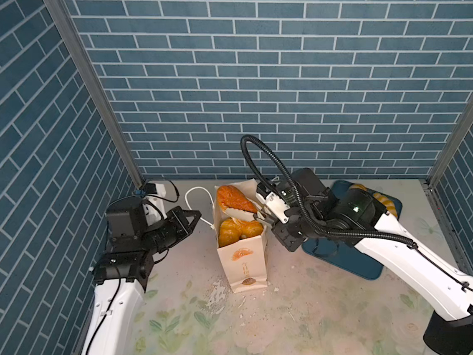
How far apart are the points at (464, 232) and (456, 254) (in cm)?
9.2
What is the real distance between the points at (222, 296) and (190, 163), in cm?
57.2
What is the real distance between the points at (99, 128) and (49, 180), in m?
0.31
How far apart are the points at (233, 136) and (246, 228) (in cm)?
39.7
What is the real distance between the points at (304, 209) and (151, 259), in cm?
30.9
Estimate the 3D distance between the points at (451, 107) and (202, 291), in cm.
101.1
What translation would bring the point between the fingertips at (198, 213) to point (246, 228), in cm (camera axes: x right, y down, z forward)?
10.7, 4.6, 13.8
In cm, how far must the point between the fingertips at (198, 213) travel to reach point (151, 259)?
20.2
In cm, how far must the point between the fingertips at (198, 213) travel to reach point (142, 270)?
24.6
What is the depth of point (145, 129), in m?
1.10
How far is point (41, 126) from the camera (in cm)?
75.5
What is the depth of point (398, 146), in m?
1.16
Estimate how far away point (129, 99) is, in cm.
101.3
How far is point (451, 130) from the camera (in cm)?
110.8
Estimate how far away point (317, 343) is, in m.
0.85
